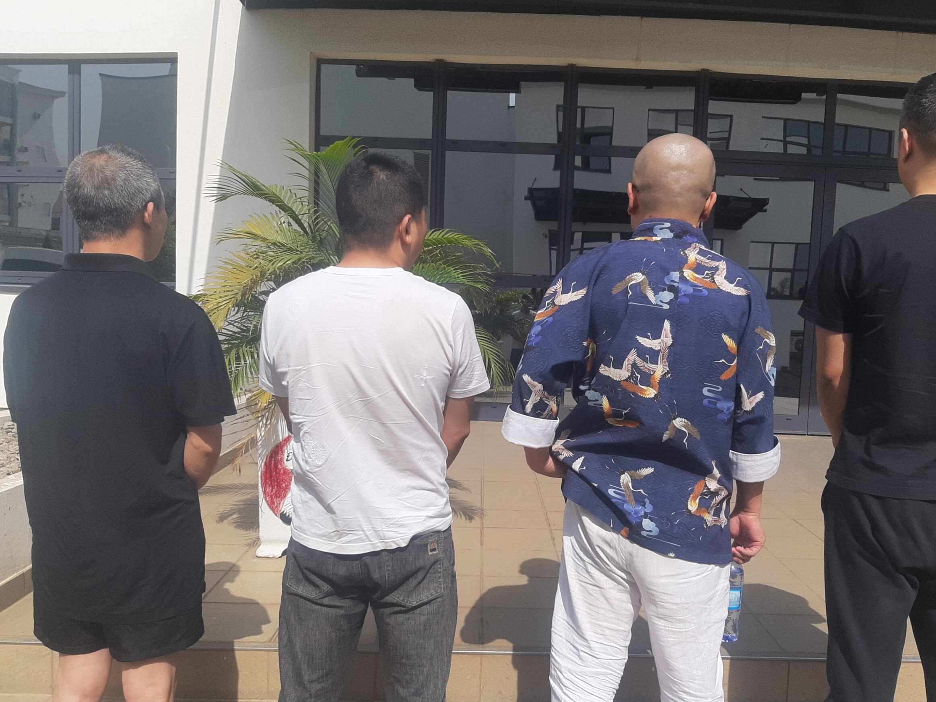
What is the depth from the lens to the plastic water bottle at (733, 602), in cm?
176.3
